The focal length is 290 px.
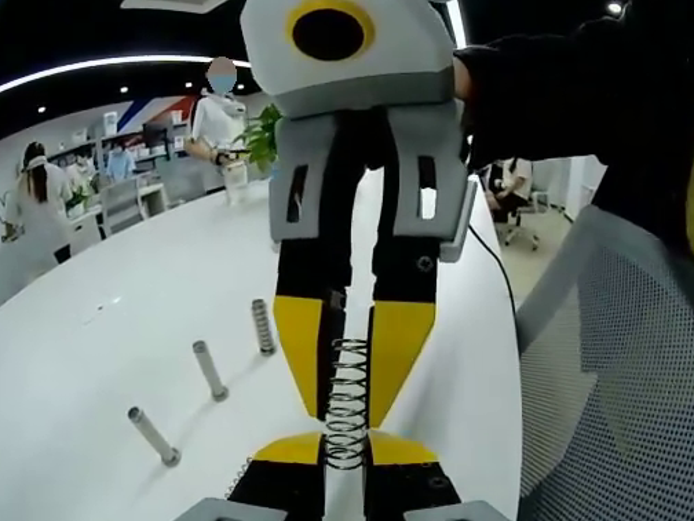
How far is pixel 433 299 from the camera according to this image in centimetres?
9.1

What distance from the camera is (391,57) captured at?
83mm

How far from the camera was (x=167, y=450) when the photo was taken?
14.6cm

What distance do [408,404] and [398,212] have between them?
17.3cm

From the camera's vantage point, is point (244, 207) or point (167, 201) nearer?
point (244, 207)

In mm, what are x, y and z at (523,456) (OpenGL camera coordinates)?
(147, -155, -165)

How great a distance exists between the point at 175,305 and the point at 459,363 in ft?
1.218

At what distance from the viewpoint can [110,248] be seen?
0.674 m

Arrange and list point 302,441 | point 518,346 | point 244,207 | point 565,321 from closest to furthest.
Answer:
point 302,441 → point 565,321 → point 518,346 → point 244,207

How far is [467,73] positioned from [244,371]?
0.971ft

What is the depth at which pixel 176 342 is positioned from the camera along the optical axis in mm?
287

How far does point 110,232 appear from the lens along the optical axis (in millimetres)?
2117

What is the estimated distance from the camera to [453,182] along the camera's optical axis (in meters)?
0.098

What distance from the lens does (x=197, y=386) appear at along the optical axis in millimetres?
227

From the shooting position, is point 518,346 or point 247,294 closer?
point 518,346

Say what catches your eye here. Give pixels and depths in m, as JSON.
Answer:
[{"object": "spring", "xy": [346, 390], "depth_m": 0.103}]

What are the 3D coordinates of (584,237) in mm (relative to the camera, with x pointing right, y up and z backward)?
(249, 34, -232)

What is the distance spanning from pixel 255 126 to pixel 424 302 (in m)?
0.867
